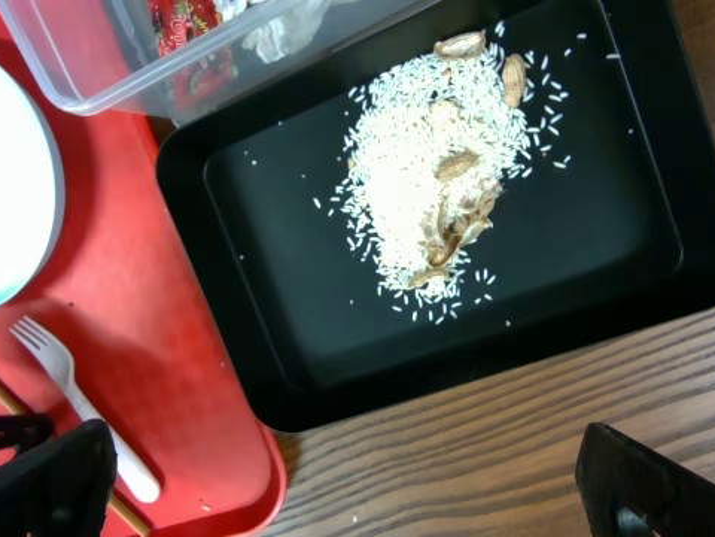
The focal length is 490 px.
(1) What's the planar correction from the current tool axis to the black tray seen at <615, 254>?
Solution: 15.1 centimeters right, 3.5 centimeters down
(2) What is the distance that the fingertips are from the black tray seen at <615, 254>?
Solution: ~23.7 centimeters
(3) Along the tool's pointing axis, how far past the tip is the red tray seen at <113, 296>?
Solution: ~22.1 centimeters
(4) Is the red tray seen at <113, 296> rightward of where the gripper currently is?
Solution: no
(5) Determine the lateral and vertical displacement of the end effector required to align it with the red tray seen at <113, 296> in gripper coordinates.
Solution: 16.1 centimeters left, 8.4 centimeters down
